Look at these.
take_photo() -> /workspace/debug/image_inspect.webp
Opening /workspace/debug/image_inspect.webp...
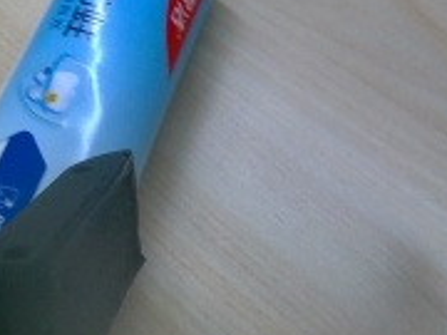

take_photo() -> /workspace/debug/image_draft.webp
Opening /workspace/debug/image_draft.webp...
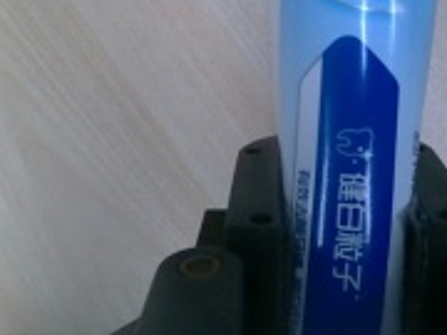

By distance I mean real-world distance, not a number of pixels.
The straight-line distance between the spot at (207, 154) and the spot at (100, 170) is 33 mm.
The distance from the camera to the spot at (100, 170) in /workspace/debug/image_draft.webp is 170 mm.
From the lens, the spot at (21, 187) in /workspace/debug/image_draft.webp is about 175 mm away.
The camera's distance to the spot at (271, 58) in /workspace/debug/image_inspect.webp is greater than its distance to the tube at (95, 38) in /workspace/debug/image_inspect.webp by 36 mm.
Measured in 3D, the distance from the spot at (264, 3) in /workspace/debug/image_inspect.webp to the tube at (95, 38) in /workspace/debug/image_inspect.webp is 62 mm.
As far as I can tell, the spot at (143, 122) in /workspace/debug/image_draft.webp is 168 mm from the camera.
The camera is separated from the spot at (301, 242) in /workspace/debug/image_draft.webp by 77 mm.
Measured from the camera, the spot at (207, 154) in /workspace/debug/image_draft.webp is 164 mm away.
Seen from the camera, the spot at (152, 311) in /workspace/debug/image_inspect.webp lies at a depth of 144 mm.
